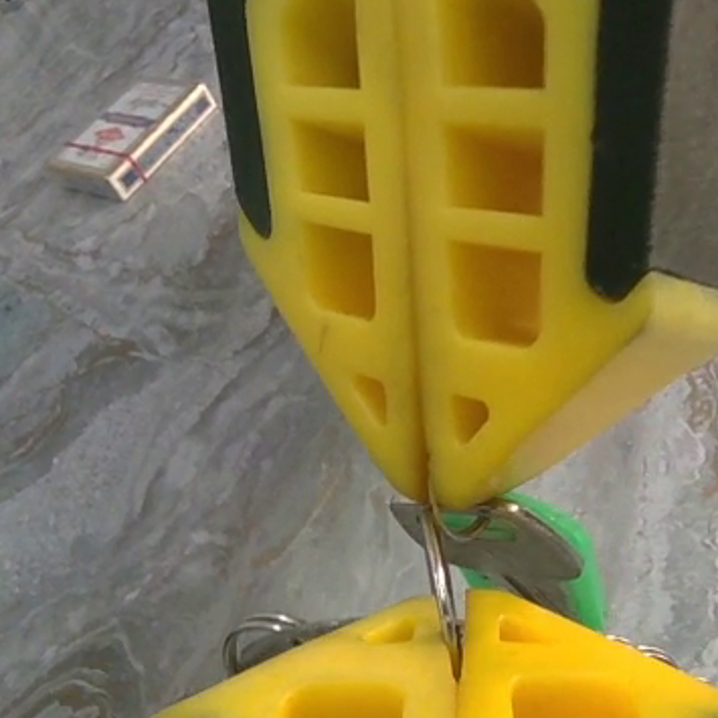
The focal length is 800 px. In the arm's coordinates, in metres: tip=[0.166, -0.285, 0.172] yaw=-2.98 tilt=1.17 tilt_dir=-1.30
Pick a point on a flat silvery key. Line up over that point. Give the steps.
Flat silvery key: at (539, 551)
Going straight down, the gripper lands: below the image
Error right in the image: about 0.010 m
Error up in the image: about 0.012 m
Image right, in the arm's axes = (cos(yaw), sin(yaw)) = (cos(-2.98), sin(-2.98)) = (-0.987, -0.161)
Image up, in the arm's axes = (-sin(yaw), cos(yaw)) = (0.161, -0.987)
Move = error right * image right + error up * image up = 0.010 * (-0.987, -0.161) + 0.012 * (0.161, -0.987) = (-0.008, -0.013) m
Goal = tip + move = (0.166, -0.285) + (-0.008, -0.013) = (0.158, -0.298) m
Length of the move = sqrt((-0.008)^2 + (-0.013)^2) = 0.015 m
Lined up to begin with (within 0.02 m)? 0.015 < 0.02, so yes
